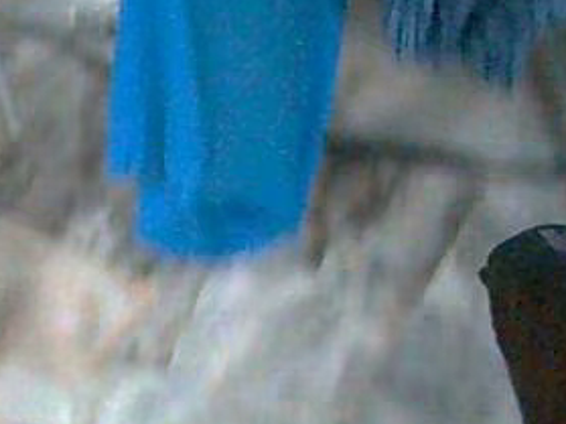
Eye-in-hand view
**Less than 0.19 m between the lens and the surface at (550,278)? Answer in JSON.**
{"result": true}

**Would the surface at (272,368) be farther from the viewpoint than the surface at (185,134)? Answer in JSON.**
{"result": true}

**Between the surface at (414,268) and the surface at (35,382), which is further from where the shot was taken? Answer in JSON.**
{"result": "surface at (414,268)"}

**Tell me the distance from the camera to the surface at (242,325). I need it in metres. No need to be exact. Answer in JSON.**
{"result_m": 1.06}

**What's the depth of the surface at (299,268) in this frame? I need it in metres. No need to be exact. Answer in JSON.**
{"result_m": 1.14}

